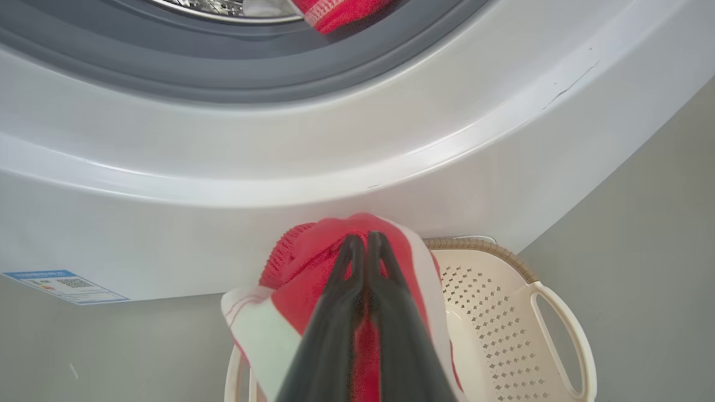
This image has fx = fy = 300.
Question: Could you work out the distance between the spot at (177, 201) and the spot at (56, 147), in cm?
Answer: roughly 8 cm

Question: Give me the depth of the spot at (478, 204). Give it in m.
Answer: roughly 0.30 m

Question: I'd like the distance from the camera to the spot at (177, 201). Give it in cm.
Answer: roughly 24 cm

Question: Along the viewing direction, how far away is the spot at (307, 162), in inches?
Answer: roughly 10 in

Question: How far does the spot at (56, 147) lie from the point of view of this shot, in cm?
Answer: roughly 20 cm

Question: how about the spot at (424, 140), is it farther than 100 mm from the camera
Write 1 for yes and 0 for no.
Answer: 1

